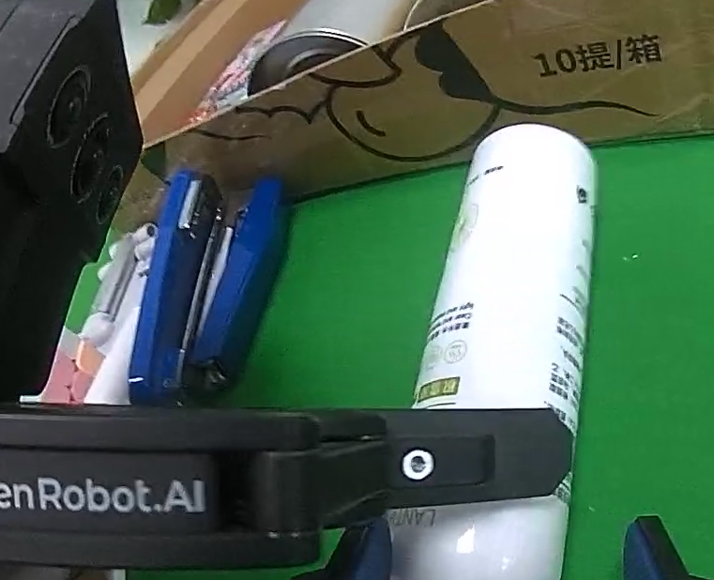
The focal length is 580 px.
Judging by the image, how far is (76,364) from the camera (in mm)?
283

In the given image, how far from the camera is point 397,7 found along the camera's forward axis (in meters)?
0.245

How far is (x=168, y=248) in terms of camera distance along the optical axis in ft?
0.834

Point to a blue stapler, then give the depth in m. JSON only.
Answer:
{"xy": [211, 285], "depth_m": 0.261}

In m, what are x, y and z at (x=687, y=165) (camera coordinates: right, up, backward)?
(0.118, 0.050, -0.187)

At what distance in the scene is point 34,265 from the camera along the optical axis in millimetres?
102

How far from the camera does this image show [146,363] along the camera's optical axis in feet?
0.748

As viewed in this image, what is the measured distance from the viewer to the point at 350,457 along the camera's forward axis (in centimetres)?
8.3

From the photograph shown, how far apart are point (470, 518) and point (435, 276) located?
0.121 metres

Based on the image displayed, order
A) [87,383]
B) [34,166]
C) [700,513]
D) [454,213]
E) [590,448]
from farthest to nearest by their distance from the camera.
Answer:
[87,383], [454,213], [590,448], [700,513], [34,166]

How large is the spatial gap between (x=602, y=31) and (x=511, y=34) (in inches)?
1.26

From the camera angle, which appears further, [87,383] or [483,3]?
[87,383]

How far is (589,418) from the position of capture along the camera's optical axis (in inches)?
6.00

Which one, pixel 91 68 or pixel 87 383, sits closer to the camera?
pixel 91 68

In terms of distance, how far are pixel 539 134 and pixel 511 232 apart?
0.041 metres

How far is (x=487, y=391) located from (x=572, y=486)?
0.049m

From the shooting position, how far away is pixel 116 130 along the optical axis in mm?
113

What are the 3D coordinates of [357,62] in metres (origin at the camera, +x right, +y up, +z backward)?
(-0.004, 0.091, -0.221)
